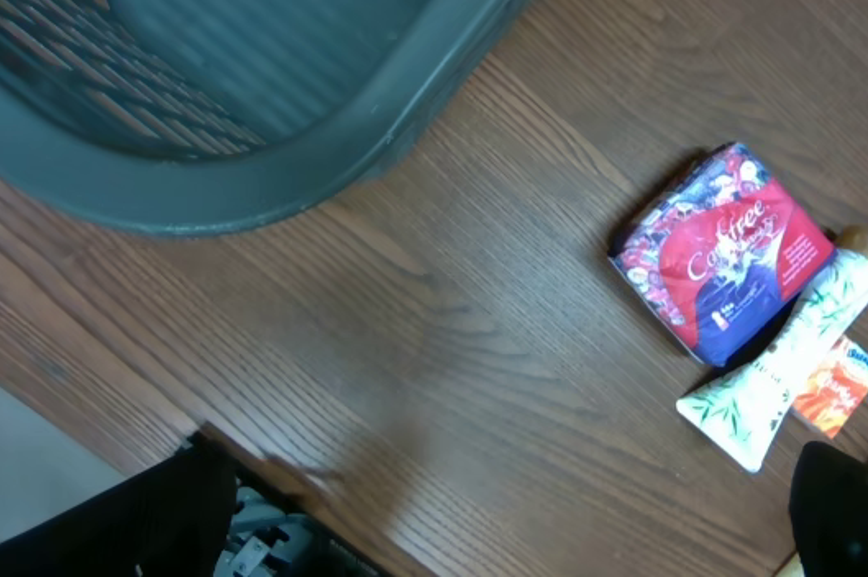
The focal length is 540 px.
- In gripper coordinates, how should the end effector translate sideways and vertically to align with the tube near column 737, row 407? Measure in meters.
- In the tool frame, pointing the fingers straight at the tube near column 737, row 407 calls for a shift of 0.177 meters to the right and 0.190 meters down.
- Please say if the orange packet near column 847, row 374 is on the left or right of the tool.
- To grasp the orange packet near column 847, row 374, the jaws have to slide right.
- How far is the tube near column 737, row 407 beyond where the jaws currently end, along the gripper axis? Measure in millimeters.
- The forward offset of the tube near column 737, row 407 from the gripper's fingertips along the gripper's pointing direction is 251 millimeters.
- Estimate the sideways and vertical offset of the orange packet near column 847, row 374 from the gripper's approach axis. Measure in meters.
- The sideways and vertical offset from the gripper's axis to the orange packet near column 847, row 374 is 0.276 meters to the right and 0.182 meters down.
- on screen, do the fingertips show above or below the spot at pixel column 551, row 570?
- In the image, the fingertips are above the spot at pixel column 551, row 570.
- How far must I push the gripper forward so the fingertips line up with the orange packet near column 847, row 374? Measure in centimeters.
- The approach depth from the fingertips to the orange packet near column 847, row 374 is about 28.1 centimeters.
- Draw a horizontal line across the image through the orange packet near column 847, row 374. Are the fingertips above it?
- No.
